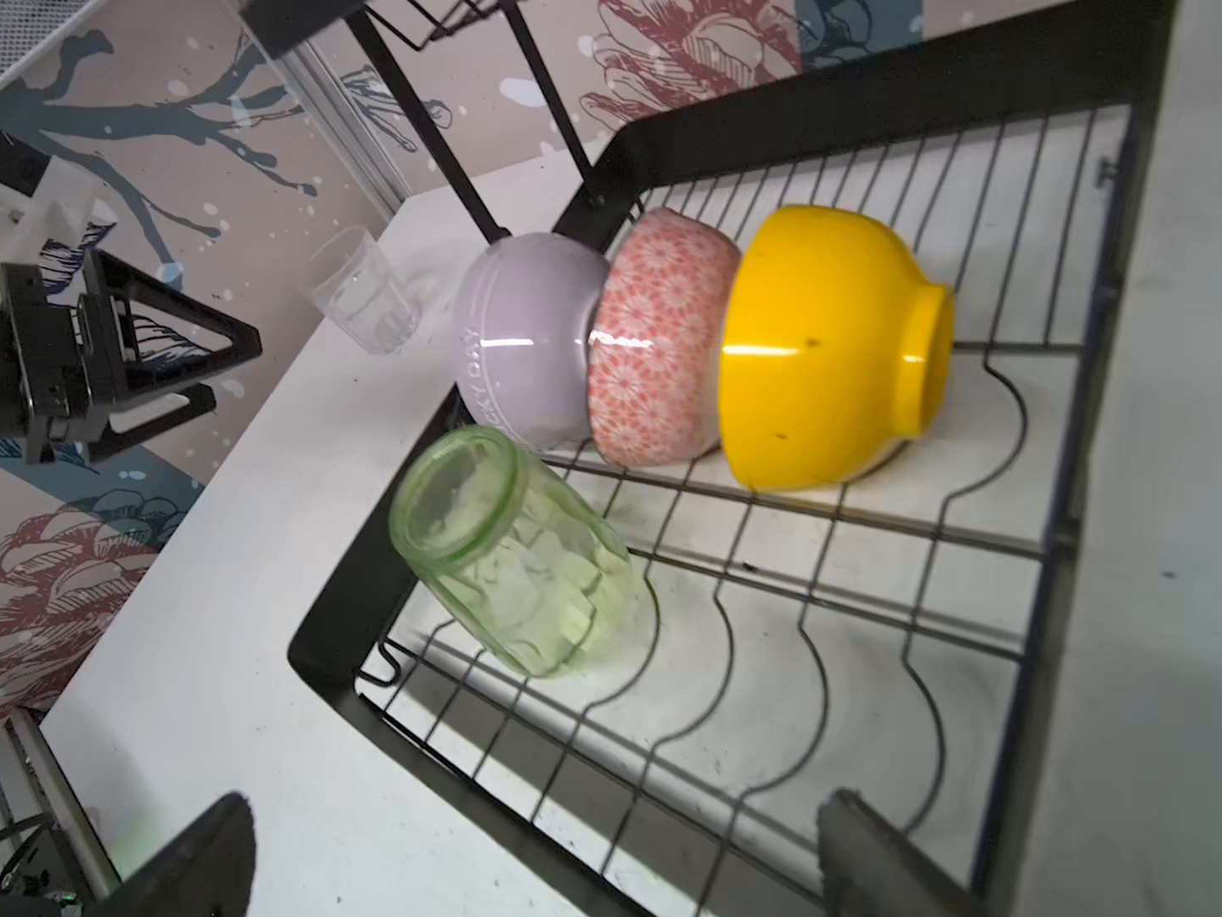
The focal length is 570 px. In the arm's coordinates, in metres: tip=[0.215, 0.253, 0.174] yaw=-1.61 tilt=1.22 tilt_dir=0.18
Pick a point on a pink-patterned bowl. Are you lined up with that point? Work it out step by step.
Pink-patterned bowl: at (663, 341)
Spot straight below the gripper: (754, 910)
Gap right in the image ≈ 0.029 m, after correcting for the viewing angle (in raw pixels, the point is left of the landing spot)
Gap up in the image ≈ 0.167 m
Image right, in the arm's axes = (cos(yaw), sin(yaw)) = (cos(-1.61), sin(-1.61)) = (-0.039, -0.999)
Image up, in the arm's axes = (-sin(yaw), cos(yaw)) = (0.999, -0.039)
Move = gap right × image right + gap up × image up = 0.029 × (-0.039, -0.999) + 0.167 × (0.999, -0.039) = (0.166, -0.035) m
Target = tip + move = (0.215, 0.253) + (0.166, -0.035) = (0.381, 0.218) m
Distance to move = √(0.166² + (-0.035)²) = 0.170 m
Lined up (within 0.02 m)? 0.170 ≥ 0.02, so no
